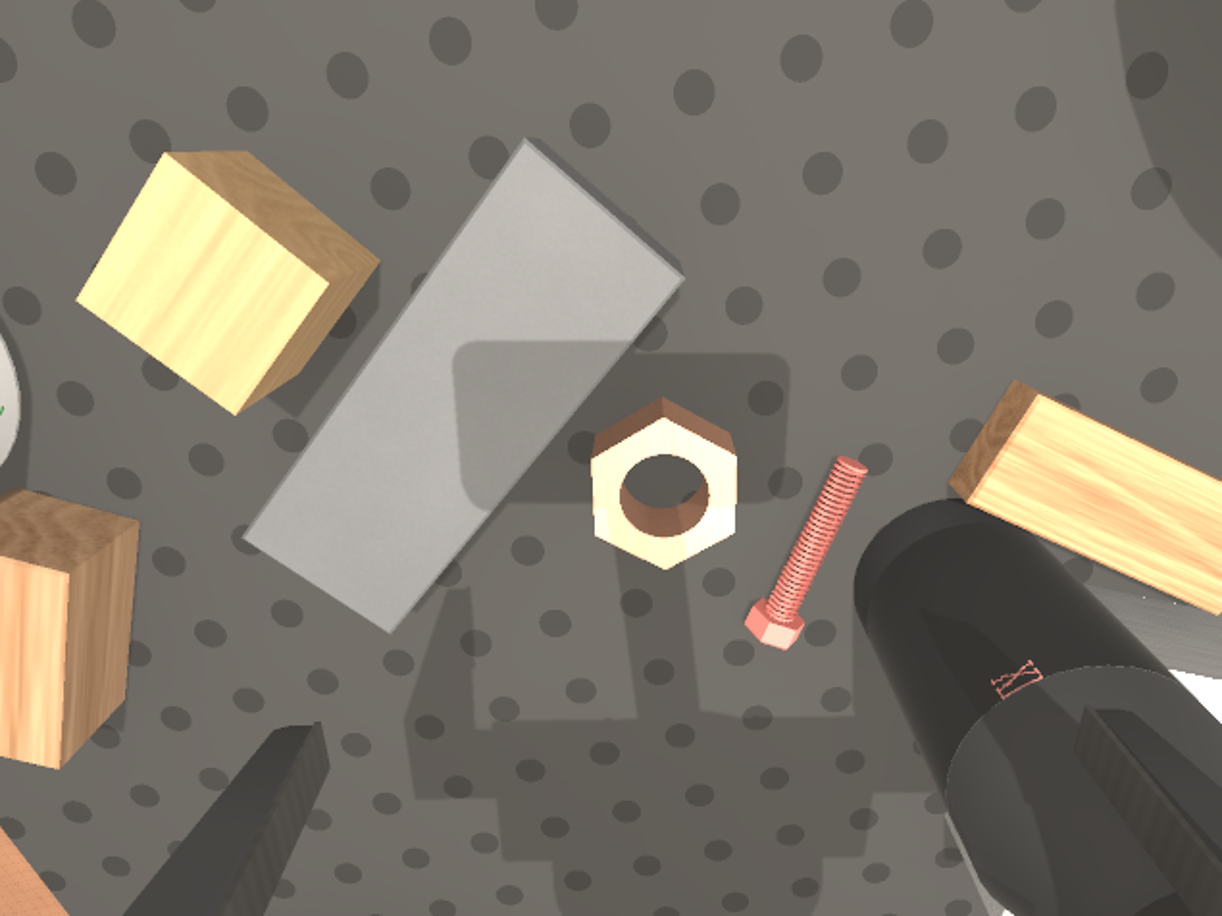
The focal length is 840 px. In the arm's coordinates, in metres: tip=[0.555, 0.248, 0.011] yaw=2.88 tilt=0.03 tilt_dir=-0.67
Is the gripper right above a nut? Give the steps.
Nut: pixel (684, 520)
Going straight down, the gripper lands at: (675, 456)
Offset right in the image ~ 0.002 m
Offset up in the image ~ -0.012 m
Image right, in the arm's axes = (cos(yaw), sin(yaw)) = (cos(2.88), sin(2.88)) = (-0.966, 0.259)
Image up, in the arm's axes = (-sin(yaw), cos(yaw)) = (-0.259, -0.966)
Move = offset right * image right + offset up * image up = 0.002 * (-0.966, 0.259) + (-0.012) * (-0.259, -0.966) = (0.001, 0.012) m
New position = tip + move = (0.555, 0.248) + (0.001, 0.012) = (0.556, 0.260) m
Distance to move = sqrt(0.001**2 + 0.012**2) = 0.012 m
Lined up (within 0.02 m)? 0.012 < 0.02, so yes
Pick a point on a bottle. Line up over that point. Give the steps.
Bottle: pixel (1011, 772)
Going straight down, the gripper lands at: (675, 456)
Offset right in the image ~ 0.050 m
Offset up in the image ~ -0.022 m
Image right, in the arm's axes = (cos(yaw), sin(yaw)) = (cos(2.88), sin(2.88)) = (-0.966, 0.259)
Image up, in the arm's axes = (-sin(yaw), cos(yaw)) = (-0.259, -0.966)
Move = offset right * image right + offset up * image up = 0.050 * (-0.966, 0.259) + (-0.022) * (-0.259, -0.966) = (-0.043, 0.034) m
New position = tip + move = (0.555, 0.248) + (-0.043, 0.034) = (0.512, 0.282) m
Distance to move = sqrt((-0.043)**2 + 0.034**2) = 0.055 m
Lined up already (within 0.02 m)? 0.055 >= 0.02, so no
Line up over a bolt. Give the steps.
Bolt: pixel (805, 559)
Going straight down, the gripper lands at: (675, 456)
Offset right in the image ~ 0.032 m
Offset up in the image ~ -0.023 m
Image right, in the arm's axes = (cos(yaw), sin(yaw)) = (cos(2.88), sin(2.88)) = (-0.966, 0.259)
Image up, in the arm's axes = (-sin(yaw), cos(yaw)) = (-0.259, -0.966)
Move = offset right * image right + offset up * image up = 0.032 * (-0.966, 0.259) + (-0.023) * (-0.259, -0.966) = (-0.025, 0.031) m
New position = tip + move = (0.555, 0.248) + (-0.025, 0.031) = (0.530, 0.279) m
Distance to move = sqrt((-0.025)**2 + 0.031**2) = 0.040 m
Lined up already (within 0.02 m)? 0.040 >= 0.02, so no
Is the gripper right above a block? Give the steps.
Block: pixel (466, 387)
Going straight down, the gripper lands at: (675, 456)
Offset right in the image ~ -0.043 m
Offset up in the image ~ 0.025 m
Image right, in the arm's axes = (cos(yaw), sin(yaw)) = (cos(2.88), sin(2.88)) = (-0.966, 0.259)
Image up, in the arm's axes = (-sin(yaw), cos(yaw)) = (-0.259, -0.966)
Move = offset right * image right + offset up * image up = -0.043 * (-0.966, 0.259) + 0.025 * (-0.259, -0.966) = (0.035, -0.035) m
New position = tip + move = (0.555, 0.248) + (0.035, -0.035) = (0.590, 0.213) m
Distance to move = sqrt(0.035**2 + (-0.035)**2) = 0.049 m
Lined up (within 0.02 m)? 0.049 >= 0.02, so no
